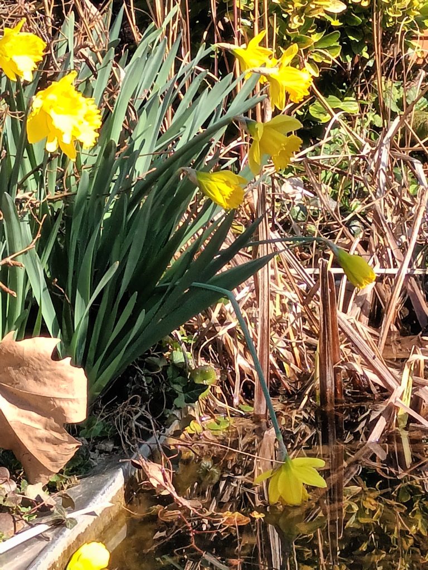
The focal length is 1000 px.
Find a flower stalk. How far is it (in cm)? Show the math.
Pixel: (257, 364)
Opposite edges: (220, 288), (287, 457)
Span in pixels = √((287 - 220)² + (457 - 288)²) = 182 px
Actual span ≈ 19.0 cm
Distance = focal length × actual span / span in pixels = 1000 × 19.0 / 182 = 104.4 cm
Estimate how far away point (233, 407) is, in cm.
140.2
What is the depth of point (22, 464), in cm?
103.2
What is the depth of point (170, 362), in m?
1.299
